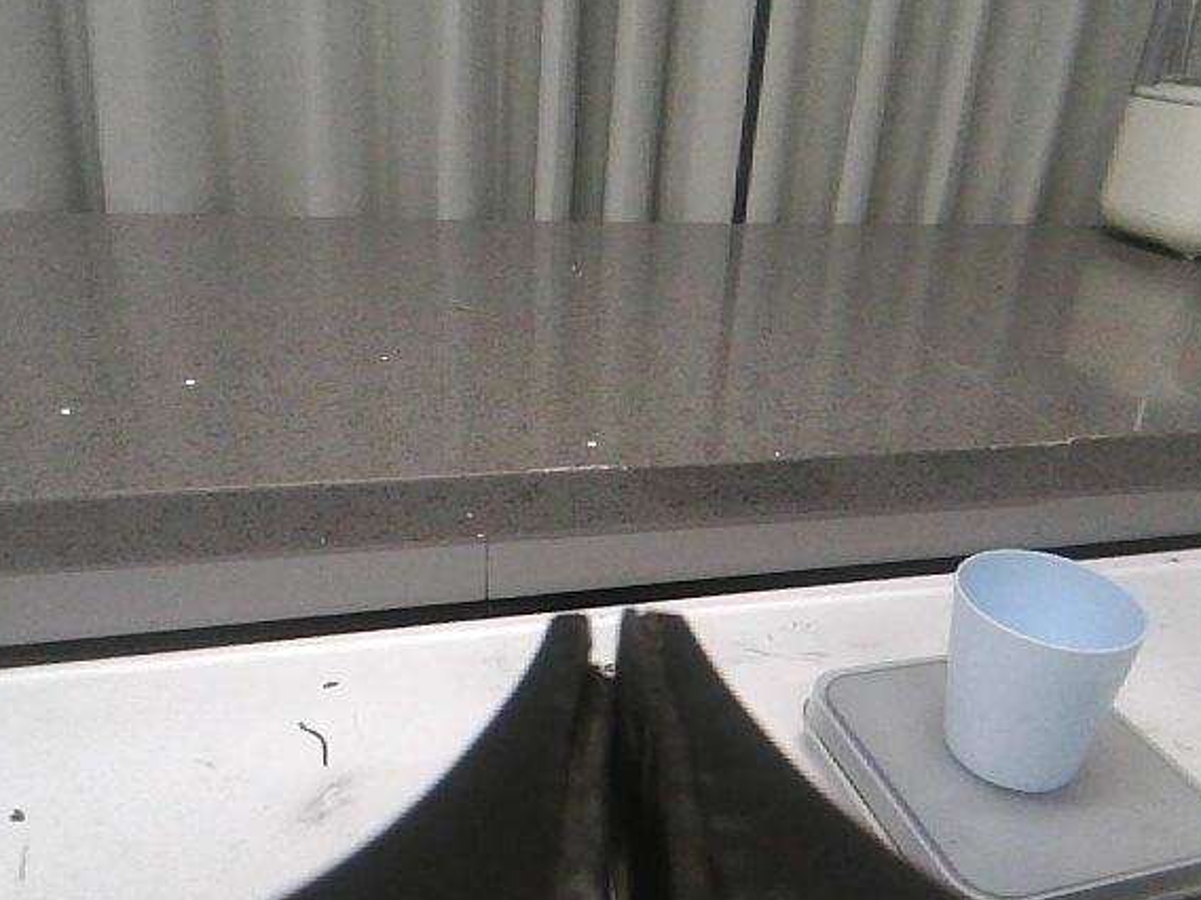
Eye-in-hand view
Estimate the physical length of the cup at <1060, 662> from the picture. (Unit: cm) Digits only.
10.0
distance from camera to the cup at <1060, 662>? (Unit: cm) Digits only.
40.6
